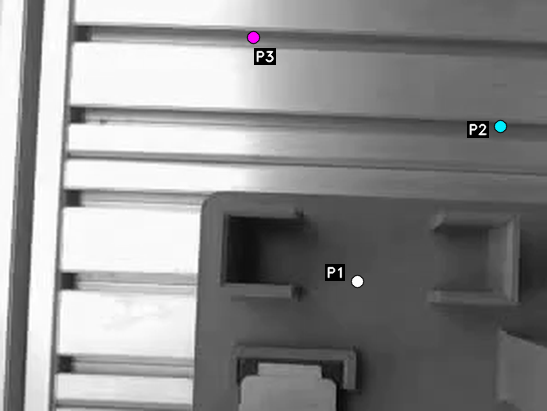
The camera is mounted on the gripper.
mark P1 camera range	13 inches
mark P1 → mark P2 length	4 inches
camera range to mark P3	14 inches
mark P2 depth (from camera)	13 inches
